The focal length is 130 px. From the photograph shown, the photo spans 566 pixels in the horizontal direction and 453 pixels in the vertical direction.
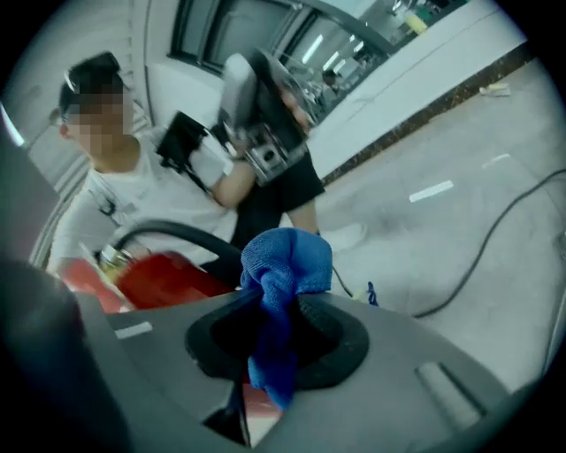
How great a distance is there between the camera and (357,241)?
1.555ft
